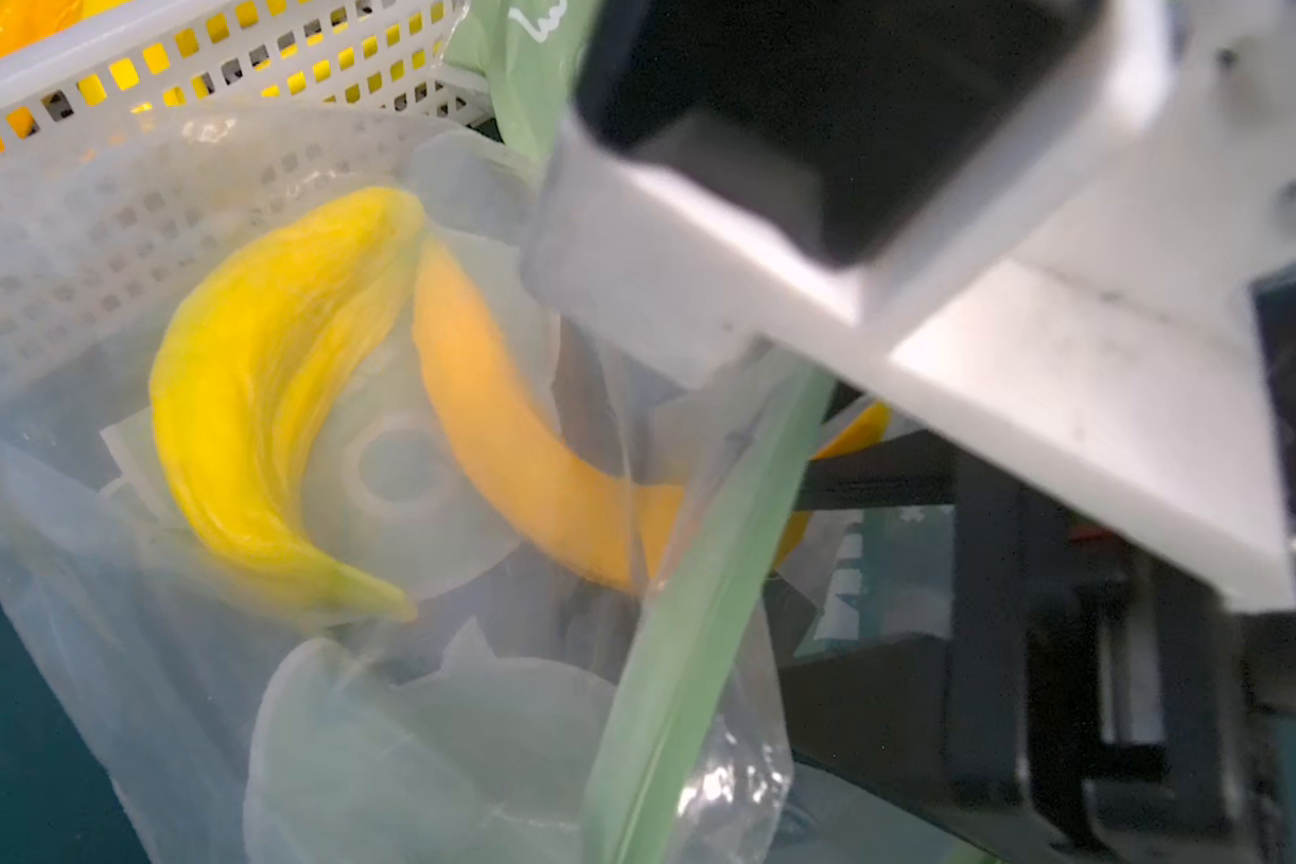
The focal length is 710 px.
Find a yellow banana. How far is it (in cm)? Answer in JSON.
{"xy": [254, 395], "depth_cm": 19.3}
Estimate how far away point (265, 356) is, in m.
0.199
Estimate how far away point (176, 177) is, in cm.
24.3
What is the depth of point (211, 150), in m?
0.246
